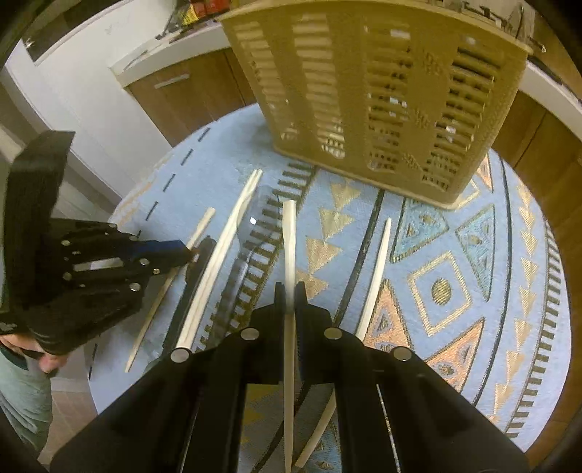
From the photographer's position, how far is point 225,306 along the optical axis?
0.530ft

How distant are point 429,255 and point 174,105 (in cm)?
64.6

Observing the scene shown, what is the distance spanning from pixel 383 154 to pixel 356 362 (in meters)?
0.13

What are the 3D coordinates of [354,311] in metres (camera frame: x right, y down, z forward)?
(0.043, 0.050, 0.139)

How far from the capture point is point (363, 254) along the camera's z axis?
0.505 feet

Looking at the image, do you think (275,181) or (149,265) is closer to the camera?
(149,265)

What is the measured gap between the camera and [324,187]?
184 mm

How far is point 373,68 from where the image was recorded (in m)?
0.09

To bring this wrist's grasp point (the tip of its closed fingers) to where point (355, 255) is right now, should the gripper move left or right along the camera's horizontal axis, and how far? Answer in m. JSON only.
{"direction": "right", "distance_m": 0.046}

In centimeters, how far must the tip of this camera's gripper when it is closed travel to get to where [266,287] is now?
3.6

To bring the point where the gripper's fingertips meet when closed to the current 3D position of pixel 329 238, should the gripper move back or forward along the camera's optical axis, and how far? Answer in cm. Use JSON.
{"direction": "forward", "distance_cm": 3.6}

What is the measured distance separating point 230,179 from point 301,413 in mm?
213

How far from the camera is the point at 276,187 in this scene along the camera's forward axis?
0.641ft

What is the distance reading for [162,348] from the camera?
15.6cm

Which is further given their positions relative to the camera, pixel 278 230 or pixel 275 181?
pixel 275 181

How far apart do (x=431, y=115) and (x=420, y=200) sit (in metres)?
0.08

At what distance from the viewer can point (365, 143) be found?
14.0 centimetres

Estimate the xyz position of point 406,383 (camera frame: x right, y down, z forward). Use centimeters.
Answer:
(3.6, 4.5, 5.1)

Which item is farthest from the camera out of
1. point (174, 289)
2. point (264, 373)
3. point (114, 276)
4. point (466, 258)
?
point (174, 289)

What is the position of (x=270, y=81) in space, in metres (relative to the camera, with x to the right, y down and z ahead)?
(-0.014, -0.111, 0.132)

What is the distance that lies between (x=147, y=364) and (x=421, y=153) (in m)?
0.28

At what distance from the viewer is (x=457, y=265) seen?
131 millimetres

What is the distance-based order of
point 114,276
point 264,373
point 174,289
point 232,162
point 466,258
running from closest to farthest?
1. point 264,373
2. point 114,276
3. point 466,258
4. point 174,289
5. point 232,162

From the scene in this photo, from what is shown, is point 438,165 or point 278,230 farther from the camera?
point 278,230

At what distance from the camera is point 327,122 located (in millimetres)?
142

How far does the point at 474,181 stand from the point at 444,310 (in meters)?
0.12

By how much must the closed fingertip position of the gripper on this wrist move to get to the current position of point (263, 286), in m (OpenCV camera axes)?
(-0.021, 0.000, 0.033)
